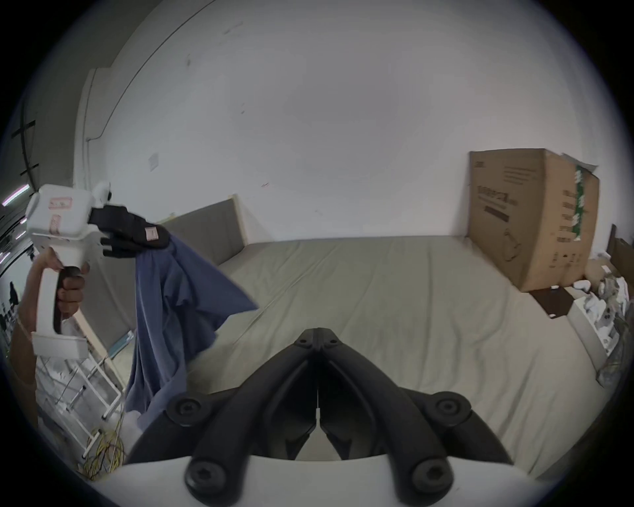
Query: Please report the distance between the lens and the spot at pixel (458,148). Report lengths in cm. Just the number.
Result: 72.6
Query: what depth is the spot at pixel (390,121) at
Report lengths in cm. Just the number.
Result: 78.6
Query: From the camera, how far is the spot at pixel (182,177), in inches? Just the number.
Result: 50.2
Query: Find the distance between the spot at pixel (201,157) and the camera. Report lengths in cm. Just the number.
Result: 115.2
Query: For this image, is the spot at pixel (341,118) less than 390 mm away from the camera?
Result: no
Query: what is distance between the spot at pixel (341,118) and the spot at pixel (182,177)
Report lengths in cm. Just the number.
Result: 138.3
